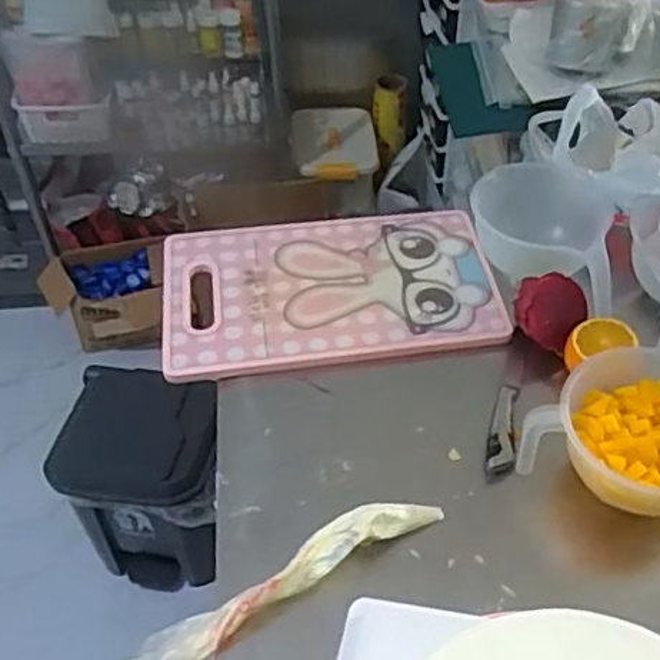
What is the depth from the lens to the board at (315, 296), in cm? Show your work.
Edge pixels: (163, 314), (494, 276)
Real span across the line of sight ~ 36.8 cm
Span in the image = sqrt((494 - 163)**2 + (314 - 276)**2) = 333 px
Focal length ~ 810 px
Depth = focal length * real span / span in the image = 810 * 36.8 / 333 = 89.5 cm
